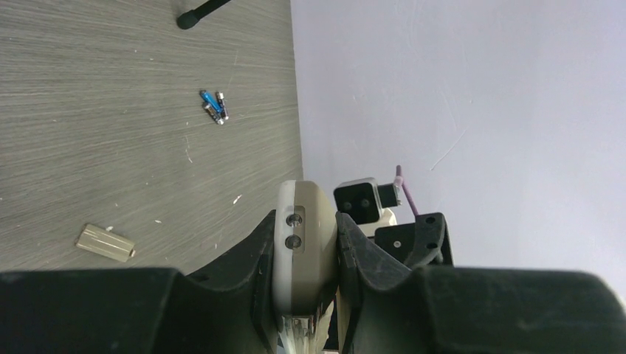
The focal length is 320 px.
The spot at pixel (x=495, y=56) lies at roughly 25.2 inches from the camera.
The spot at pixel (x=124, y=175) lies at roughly 13.9 inches from the camera.
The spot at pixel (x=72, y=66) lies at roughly 11.8 inches from the camera.
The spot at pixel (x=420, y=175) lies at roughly 29.6 inches from the camera.
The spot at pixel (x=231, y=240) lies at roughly 21.3 inches from the camera.
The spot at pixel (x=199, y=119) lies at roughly 18.2 inches from the camera.
